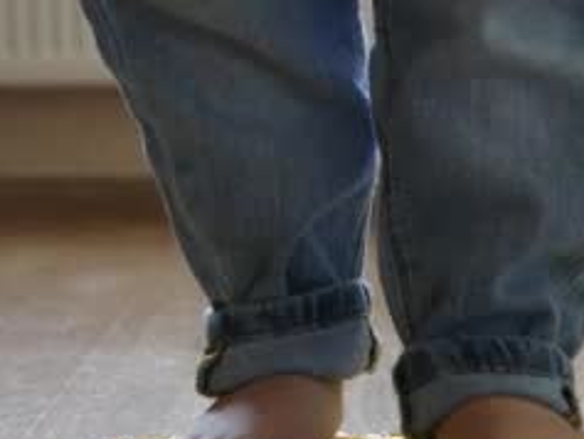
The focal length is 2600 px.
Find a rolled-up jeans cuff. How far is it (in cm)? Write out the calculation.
Location: (479, 378)
Edges: (397, 388), (572, 371)
Size in pixels = sqrt((572 - 397)^2 + (388 - 371)^2) = 176 px
True size ≈ 7.1 cm
Distance from the camera = focal length * true size / size in pixels = 2600 * 7.1 / 176 = 104.9 cm
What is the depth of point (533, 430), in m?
1.020
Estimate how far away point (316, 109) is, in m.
1.090
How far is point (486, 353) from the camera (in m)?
1.041
